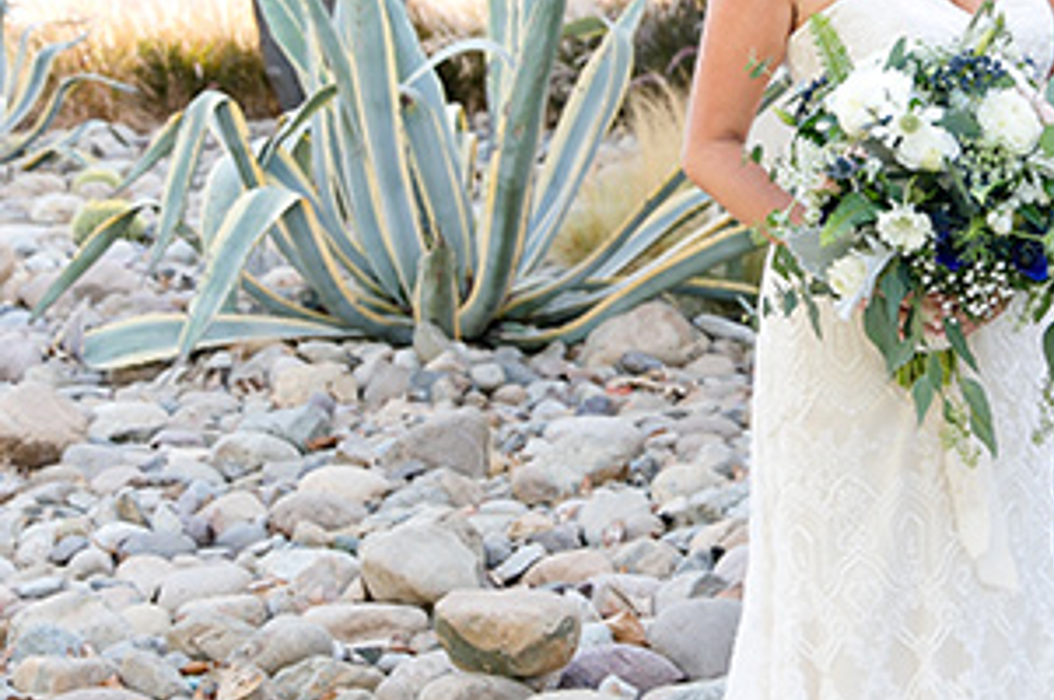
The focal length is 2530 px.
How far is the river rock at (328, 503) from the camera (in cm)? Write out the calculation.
Opposite edges: (273, 505), (389, 491)
Real size: about 27.5 cm
Size in pixels = sqrt((389 - 273)^2 + (505 - 491)^2) = 117 px
Depth = focal length * real size / size in pixels = 2530 * 27.5 / 117 = 594.7 cm
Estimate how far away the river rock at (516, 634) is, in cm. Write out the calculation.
Opposite edges: (433, 618), (579, 642)
Real size: about 27.6 cm
Size in pixels = sqrt((579 - 433)^2 + (642 - 618)^2) = 148 px
Depth = focal length * real size / size in pixels = 2530 * 27.6 / 148 = 471.8 cm
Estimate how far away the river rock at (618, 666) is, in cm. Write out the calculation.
Opposite edges: (566, 666), (684, 679)
Real size: about 22.8 cm
Size in pixels = sqrt((684 - 566)^2 + (679 - 666)^2) = 119 px
Depth = focal length * real size / size in pixels = 2530 * 22.8 / 119 = 484.7 cm
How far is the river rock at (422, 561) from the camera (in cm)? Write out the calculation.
Opposite edges: (358, 561), (482, 562)
Real size: about 25.7 cm
Size in pixels = sqrt((482 - 358)^2 + (562 - 561)^2) = 124 px
Depth = focal length * real size / size in pixels = 2530 * 25.7 / 124 = 524.4 cm
